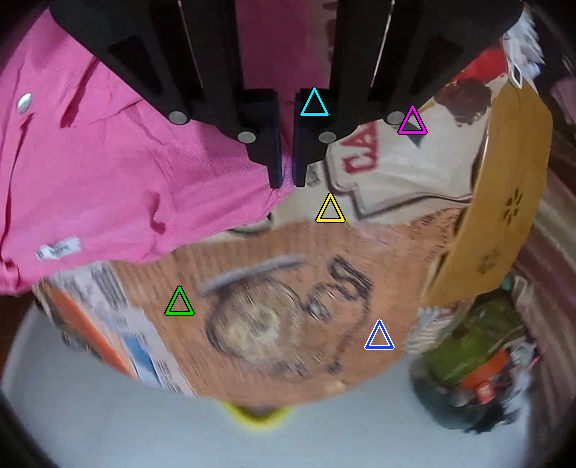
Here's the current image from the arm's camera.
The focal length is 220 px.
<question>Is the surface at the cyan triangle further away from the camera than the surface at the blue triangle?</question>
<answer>No.</answer>
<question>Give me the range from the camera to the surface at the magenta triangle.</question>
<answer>Its depth is about 16.1 cm.</answer>
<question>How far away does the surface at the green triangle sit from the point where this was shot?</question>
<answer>Somewhere near 21.7 cm.</answer>
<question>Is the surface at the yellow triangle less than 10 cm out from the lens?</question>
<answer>No.</answer>
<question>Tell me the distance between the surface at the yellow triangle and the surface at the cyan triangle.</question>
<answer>Around 15.9 cm.</answer>
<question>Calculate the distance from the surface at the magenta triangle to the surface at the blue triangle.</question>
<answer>approx 29.7 cm</answer>
